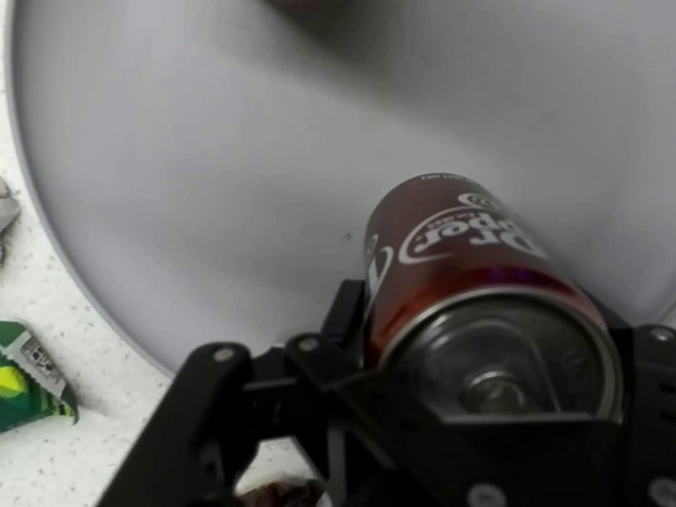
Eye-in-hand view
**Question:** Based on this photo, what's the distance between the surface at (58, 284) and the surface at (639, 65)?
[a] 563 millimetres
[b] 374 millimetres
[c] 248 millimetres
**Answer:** [c] 248 millimetres

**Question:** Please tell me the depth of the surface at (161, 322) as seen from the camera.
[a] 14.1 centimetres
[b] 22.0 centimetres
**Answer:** [b] 22.0 centimetres

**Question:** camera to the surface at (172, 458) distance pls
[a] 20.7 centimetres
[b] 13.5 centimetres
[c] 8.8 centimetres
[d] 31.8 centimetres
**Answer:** [c] 8.8 centimetres

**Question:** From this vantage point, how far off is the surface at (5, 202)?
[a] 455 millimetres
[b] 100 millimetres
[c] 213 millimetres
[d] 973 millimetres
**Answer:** [c] 213 millimetres

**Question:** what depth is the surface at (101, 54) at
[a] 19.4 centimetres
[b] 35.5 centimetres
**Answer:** [a] 19.4 centimetres

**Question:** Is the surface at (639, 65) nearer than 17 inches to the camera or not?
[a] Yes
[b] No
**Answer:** [a] Yes

